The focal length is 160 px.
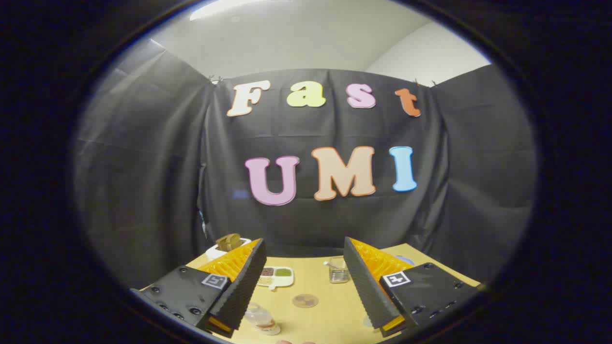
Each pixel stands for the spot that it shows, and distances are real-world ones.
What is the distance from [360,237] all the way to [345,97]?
932mm

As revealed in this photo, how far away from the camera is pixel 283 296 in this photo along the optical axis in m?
0.35

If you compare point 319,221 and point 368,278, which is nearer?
point 368,278

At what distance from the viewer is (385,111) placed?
0.83 m

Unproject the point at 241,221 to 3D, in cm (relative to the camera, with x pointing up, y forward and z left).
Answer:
(-30.6, 77.4, 35.1)

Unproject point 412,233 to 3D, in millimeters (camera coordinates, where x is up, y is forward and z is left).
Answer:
(-445, 778, -682)

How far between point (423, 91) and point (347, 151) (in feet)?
3.26

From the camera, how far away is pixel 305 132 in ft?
2.65

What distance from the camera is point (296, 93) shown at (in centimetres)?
82.6

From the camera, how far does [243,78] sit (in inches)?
34.05

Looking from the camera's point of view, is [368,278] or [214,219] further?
[214,219]

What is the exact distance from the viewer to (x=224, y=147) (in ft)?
2.63

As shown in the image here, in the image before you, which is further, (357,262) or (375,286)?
(357,262)

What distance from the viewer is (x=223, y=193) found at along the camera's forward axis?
2.570 ft

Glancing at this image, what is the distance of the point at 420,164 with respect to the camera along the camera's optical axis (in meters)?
0.81

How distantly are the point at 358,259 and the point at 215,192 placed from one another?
87.9 centimetres

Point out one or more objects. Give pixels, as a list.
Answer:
- tabletop (329, 318)

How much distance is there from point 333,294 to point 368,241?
19.35 inches
